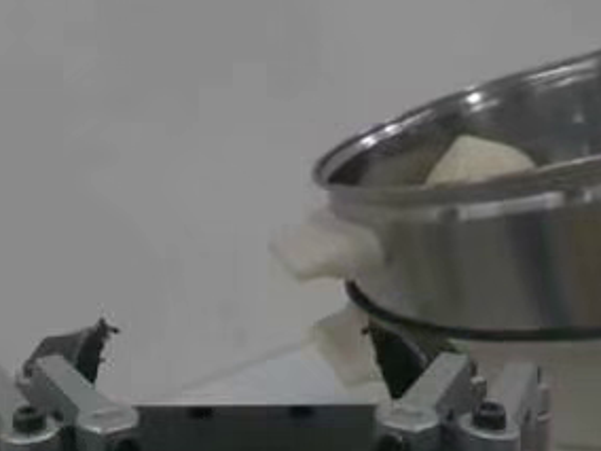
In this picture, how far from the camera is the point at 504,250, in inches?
11.7

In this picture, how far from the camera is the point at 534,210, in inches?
11.2

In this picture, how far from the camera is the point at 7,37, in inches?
22.3

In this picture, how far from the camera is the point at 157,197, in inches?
24.9

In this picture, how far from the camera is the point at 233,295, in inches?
26.5

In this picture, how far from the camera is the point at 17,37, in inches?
22.4

